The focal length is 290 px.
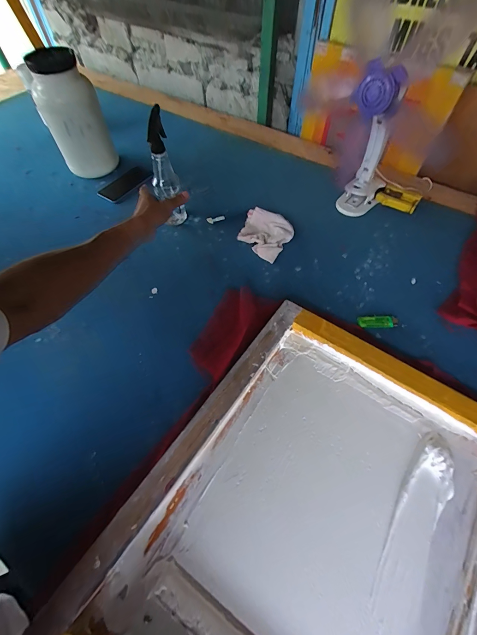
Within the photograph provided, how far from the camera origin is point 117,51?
1.350 meters

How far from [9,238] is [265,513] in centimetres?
100.3

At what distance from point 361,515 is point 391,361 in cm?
25.1

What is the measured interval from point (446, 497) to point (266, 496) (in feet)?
0.875

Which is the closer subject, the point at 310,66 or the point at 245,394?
the point at 245,394

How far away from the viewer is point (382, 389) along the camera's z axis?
0.528 meters

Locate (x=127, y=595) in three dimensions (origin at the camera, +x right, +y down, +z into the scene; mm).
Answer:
(-146, 364, 383)

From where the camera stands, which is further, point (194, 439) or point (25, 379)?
point (25, 379)

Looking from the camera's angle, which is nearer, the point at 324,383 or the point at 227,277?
the point at 324,383

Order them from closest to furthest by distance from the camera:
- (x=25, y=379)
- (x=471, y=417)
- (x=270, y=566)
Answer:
(x=270, y=566) < (x=471, y=417) < (x=25, y=379)

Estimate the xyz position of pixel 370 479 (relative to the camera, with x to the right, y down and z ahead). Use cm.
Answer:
(20.5, 25.2, 45.3)

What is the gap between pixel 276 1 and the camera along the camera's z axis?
0.910m

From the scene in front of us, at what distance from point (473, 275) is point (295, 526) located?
24.26 inches

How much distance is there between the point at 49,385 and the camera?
58.6 centimetres

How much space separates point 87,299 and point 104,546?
434mm

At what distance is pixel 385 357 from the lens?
1.724 feet

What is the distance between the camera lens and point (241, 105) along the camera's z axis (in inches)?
48.61

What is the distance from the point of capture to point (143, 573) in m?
0.397

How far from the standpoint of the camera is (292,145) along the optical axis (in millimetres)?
1068

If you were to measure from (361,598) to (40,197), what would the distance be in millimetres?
1176

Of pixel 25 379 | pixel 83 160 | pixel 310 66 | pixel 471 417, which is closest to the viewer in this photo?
pixel 471 417

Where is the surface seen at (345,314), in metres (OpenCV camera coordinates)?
(0.230, -0.005, 0.627)

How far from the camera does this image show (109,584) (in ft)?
1.282
